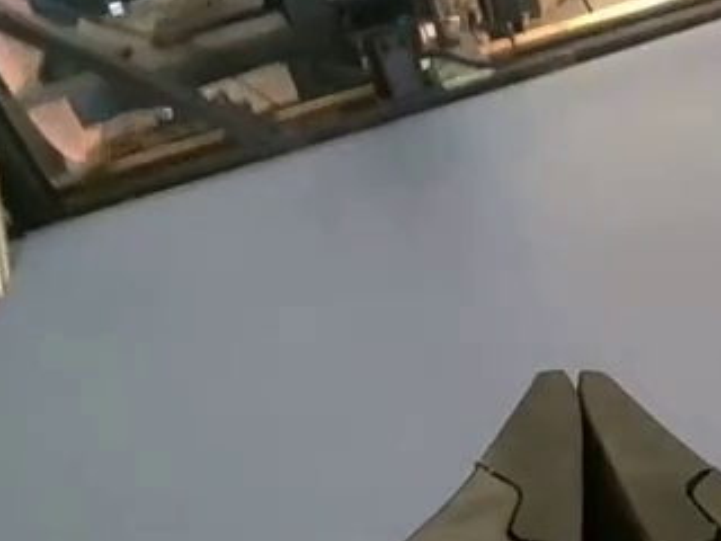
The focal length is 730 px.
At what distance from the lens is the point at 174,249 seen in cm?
60.9

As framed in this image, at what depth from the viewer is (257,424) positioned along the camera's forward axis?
0.379 meters

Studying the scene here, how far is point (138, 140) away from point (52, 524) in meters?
0.515

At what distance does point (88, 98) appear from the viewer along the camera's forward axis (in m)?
0.735

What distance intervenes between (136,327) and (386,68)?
0.325 meters

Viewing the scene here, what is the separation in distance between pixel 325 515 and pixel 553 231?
224 millimetres

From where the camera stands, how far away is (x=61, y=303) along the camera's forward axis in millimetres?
590

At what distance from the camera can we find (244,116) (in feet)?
2.313

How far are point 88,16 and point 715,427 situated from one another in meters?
0.636

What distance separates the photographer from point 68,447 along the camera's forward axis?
42.0cm

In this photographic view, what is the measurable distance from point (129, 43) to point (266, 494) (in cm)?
49.5

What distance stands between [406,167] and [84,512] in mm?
342

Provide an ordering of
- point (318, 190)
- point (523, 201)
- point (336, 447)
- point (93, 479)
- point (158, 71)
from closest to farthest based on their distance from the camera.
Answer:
point (336, 447), point (93, 479), point (523, 201), point (318, 190), point (158, 71)

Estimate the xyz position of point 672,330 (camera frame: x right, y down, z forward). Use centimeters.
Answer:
(14.8, 2.8, 32.5)

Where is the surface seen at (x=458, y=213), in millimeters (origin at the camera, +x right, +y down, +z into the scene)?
(69, -40, 500)

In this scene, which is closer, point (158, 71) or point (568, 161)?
point (568, 161)

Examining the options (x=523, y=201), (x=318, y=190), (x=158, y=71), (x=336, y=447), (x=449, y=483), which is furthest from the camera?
(x=158, y=71)

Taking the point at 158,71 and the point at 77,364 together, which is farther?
the point at 158,71

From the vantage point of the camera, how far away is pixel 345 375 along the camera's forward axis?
38.8 centimetres

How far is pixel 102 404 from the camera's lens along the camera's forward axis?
0.445m

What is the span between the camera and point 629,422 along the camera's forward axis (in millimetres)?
81

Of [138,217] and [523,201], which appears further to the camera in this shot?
[138,217]

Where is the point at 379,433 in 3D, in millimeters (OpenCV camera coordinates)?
(10, 75, 339)
